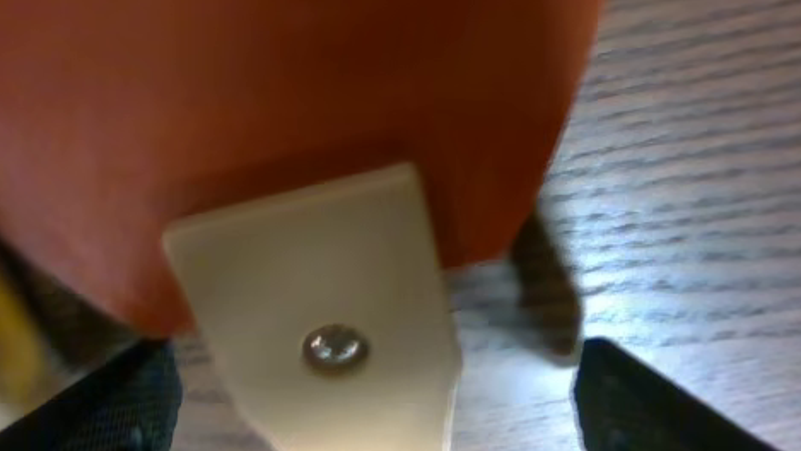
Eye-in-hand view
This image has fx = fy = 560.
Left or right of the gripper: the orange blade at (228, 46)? left
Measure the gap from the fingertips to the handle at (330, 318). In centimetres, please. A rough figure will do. 3cm
